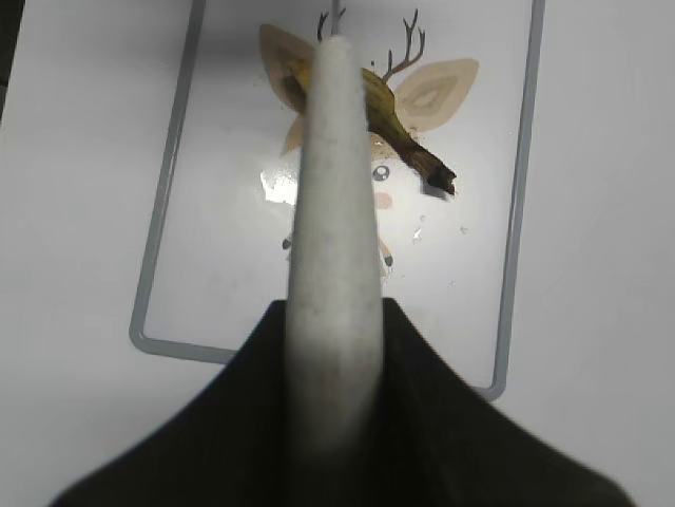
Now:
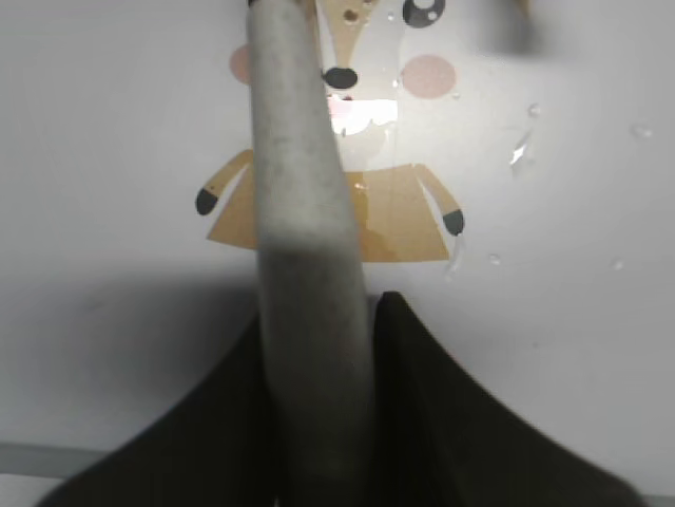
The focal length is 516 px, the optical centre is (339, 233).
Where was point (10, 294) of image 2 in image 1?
[192, 276]
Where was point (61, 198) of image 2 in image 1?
[222, 236]
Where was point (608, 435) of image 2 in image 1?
[448, 358]
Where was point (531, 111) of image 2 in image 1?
[421, 218]
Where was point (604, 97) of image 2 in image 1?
[450, 216]
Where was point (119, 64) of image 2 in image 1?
[255, 183]
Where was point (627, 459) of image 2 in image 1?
[456, 370]
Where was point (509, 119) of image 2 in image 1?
[413, 221]
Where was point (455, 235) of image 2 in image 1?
[388, 266]
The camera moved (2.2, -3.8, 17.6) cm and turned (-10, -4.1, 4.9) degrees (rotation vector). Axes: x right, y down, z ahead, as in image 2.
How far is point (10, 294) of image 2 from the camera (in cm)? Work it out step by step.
In image 1: (192, 276)
Lens distortion: small
Corrected for the turn = (192, 276) rotated by (10, 4.1, -4.9) degrees = (232, 196)
Disparity in x = 232 - 10 = 222 px
Pixels from centre = 232 - 339 = -107 px
Depth = (focal length * move right - pixels from centre * move ahead) / disparity = (516 * 2.2 - (-107) * 17.6) / 222 = (1135.2 - (-1883.2)) / 222 = 3018.4 / 222 = 13.6 cm
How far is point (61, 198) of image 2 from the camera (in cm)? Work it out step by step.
In image 1: (222, 236)
Lens distortion: small
Corrected for the turn = (222, 236) rotated by (10, 4.1, -4.9) degrees = (256, 154)
Disparity in x = 256 - 61 = 195 px
Pixels from centre = 256 - 339 = -83 px
Depth = (focal length * move right - pixels from centre * move ahead) / disparity = (516 * 2.2 - (-83) * 17.6) / 195 = (1135.2 - (-1460.8)) / 195 = 2596 / 195 = 13.3 cm
